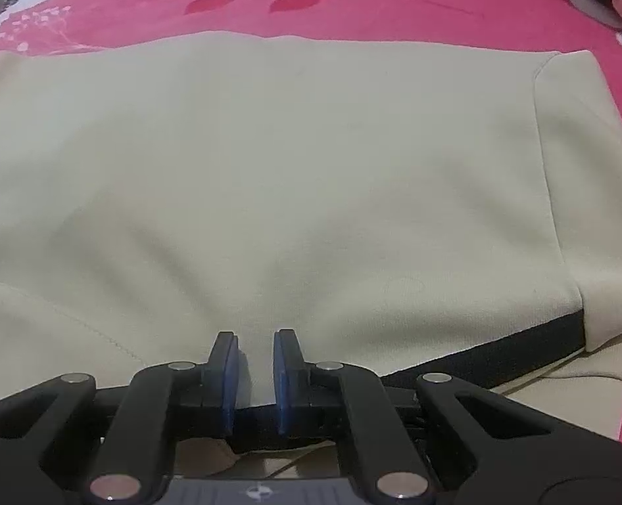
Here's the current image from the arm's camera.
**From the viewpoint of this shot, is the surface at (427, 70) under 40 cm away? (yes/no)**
yes

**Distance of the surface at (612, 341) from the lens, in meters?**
0.150 m

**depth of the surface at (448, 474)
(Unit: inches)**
2.9 in

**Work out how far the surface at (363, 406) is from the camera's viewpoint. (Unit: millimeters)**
84 mm

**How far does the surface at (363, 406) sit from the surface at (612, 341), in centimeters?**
11.9 cm

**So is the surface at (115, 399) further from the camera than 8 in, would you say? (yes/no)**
no

